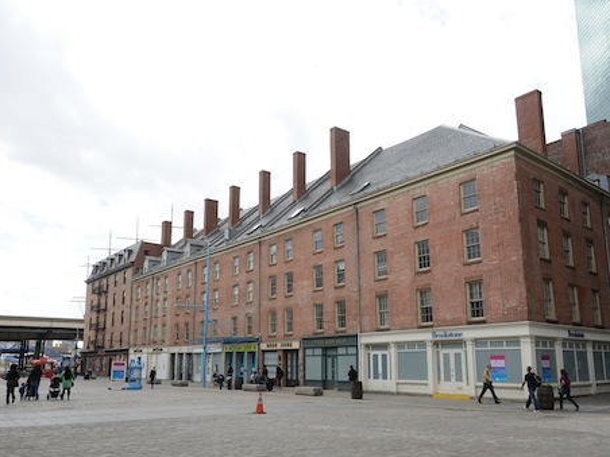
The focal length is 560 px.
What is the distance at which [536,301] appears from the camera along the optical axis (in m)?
26.9

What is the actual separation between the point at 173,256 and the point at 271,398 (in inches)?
1496

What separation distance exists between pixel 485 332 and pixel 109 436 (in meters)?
19.6

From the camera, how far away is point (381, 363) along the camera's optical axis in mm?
33730

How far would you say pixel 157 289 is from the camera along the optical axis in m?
64.3

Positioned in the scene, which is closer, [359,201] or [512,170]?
[512,170]

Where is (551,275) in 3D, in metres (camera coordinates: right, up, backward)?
(12.91, -2.48, -28.81)

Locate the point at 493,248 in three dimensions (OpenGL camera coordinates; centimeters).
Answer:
(957, -103, -2805)

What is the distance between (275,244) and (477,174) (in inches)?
775

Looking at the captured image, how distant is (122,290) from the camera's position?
74.5m

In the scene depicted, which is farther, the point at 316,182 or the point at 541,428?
the point at 316,182

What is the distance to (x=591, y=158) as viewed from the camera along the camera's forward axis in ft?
140

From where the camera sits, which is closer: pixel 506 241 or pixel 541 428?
pixel 541 428

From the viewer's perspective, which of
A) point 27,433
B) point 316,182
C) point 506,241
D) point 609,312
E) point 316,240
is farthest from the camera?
point 316,182

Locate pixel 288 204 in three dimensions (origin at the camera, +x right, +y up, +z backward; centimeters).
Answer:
(-151, 219, -5067)

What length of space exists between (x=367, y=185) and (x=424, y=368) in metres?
13.7

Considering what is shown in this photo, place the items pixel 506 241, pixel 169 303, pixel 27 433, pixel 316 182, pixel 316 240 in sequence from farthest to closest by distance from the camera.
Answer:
pixel 169 303 → pixel 316 182 → pixel 316 240 → pixel 506 241 → pixel 27 433

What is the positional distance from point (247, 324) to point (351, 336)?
1400 centimetres

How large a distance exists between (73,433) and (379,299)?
898 inches

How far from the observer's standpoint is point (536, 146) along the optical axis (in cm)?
3226

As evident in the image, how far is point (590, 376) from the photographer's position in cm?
3013

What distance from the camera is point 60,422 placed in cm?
1672

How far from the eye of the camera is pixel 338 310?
3765cm
